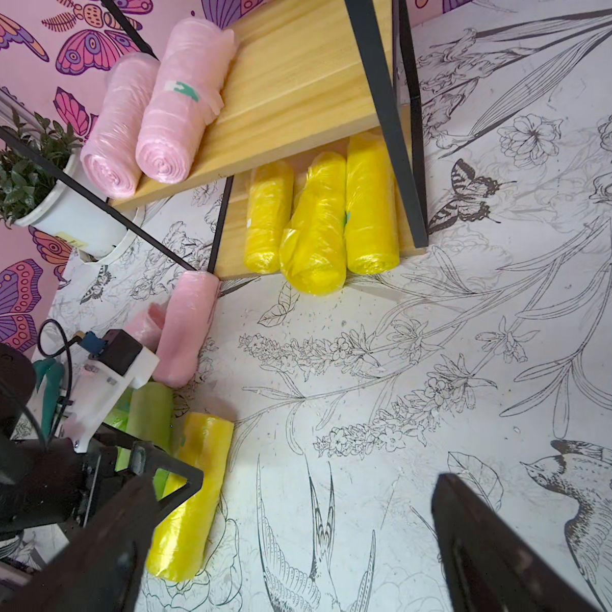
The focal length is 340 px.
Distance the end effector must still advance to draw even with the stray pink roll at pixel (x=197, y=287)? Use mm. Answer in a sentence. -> The approach depth from the fingertips to the stray pink roll at pixel (x=197, y=287) is about 342 millimetres.
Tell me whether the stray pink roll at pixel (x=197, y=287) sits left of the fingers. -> Yes.
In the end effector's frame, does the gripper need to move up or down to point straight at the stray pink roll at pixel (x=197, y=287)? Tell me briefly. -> The gripper should go down.
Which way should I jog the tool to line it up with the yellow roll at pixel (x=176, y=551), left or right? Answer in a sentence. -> In this image, the yellow roll at pixel (x=176, y=551) sits on the gripper's left.
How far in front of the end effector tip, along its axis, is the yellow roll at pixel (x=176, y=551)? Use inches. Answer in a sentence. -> In the gripper's forward direction, the gap from the tips to the yellow roll at pixel (x=176, y=551) measures 4.9 inches.
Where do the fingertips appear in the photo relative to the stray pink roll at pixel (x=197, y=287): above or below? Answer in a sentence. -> The fingertips appear below the stray pink roll at pixel (x=197, y=287) in the photo.
